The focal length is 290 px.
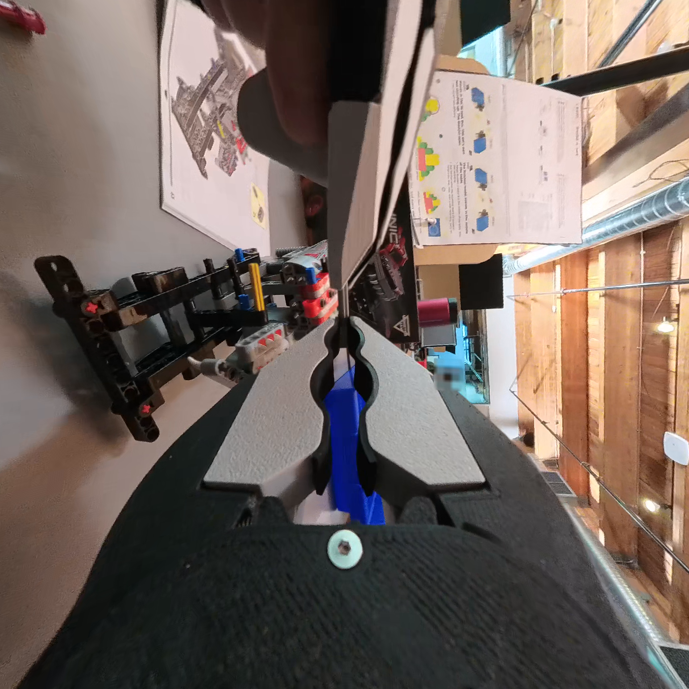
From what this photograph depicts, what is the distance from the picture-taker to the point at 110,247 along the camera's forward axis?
144mm

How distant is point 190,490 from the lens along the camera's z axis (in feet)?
0.20

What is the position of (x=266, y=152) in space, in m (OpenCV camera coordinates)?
(-0.029, -0.071, 0.109)

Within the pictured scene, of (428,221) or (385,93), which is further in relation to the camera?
(428,221)

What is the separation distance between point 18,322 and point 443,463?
0.15m

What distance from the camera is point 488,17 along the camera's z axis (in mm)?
1462

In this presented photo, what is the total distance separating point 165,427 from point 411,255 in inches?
12.76

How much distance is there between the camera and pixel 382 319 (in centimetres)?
39.4

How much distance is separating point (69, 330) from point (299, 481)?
4.98 inches

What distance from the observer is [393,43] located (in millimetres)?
78

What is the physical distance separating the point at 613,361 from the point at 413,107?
506.8cm

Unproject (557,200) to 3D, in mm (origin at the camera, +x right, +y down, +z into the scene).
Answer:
(419, -283, 577)

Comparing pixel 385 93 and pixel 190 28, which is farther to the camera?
pixel 190 28

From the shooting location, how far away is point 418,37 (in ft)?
0.34

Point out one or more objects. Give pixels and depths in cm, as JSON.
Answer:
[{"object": "manual", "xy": [211, 141], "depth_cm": 22.1}, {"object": "chassis", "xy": [154, 336], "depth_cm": 16.3}]

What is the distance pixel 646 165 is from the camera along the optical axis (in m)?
2.63

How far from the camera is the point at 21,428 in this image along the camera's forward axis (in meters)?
0.11

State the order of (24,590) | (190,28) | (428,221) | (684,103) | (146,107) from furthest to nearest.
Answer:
(684,103), (428,221), (190,28), (146,107), (24,590)
